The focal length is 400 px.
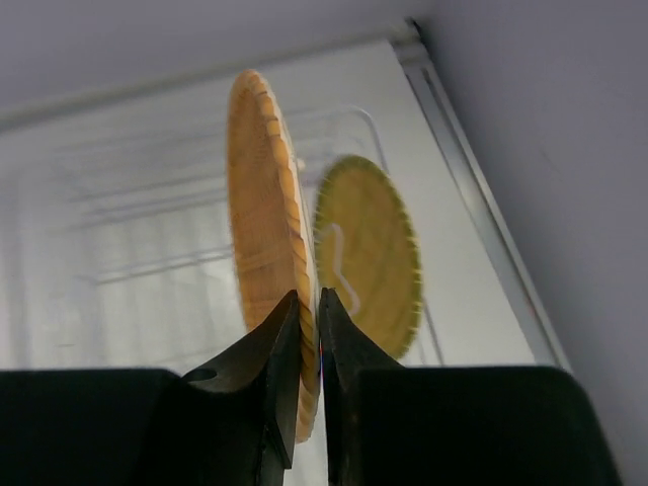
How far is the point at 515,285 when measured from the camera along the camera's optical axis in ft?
1.553

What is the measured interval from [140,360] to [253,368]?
373 millimetres

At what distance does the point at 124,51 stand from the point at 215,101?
0.107 metres

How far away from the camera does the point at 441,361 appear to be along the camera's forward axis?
1.415 ft

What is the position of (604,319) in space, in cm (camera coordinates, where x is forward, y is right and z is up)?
(42.0, 29.6, -7.8)

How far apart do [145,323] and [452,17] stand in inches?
20.40

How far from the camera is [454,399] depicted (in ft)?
0.105

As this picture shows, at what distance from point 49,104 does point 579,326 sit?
2.171 ft

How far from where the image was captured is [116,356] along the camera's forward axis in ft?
1.296

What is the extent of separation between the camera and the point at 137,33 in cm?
41.6

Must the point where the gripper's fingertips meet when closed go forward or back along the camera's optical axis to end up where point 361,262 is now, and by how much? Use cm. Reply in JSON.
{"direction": "forward", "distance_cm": 18.5}

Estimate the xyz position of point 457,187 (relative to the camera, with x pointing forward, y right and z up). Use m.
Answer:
(0.493, 0.162, 0.072)

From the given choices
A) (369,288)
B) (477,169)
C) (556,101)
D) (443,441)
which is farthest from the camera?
(477,169)

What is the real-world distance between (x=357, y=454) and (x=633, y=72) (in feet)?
1.346

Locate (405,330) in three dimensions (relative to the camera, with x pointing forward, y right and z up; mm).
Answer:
(292, 58, -62)

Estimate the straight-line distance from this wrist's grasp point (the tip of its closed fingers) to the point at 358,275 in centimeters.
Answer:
19.4

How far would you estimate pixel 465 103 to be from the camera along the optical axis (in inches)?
20.81

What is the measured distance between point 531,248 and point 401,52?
30.9cm

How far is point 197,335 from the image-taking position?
0.410m

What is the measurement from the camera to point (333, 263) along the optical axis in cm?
36.7

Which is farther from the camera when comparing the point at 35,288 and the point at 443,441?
the point at 35,288

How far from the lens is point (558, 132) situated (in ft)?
1.333

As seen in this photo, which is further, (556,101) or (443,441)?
(556,101)

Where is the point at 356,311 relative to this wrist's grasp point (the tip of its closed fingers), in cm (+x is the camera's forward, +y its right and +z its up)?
(19.6, 3.2, -3.7)

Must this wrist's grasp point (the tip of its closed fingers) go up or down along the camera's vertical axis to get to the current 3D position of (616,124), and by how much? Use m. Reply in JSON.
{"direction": "up", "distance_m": 0.126}

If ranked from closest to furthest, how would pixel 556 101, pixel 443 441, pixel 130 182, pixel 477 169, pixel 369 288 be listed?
pixel 443 441 → pixel 369 288 → pixel 556 101 → pixel 130 182 → pixel 477 169

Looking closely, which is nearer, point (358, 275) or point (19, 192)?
point (358, 275)
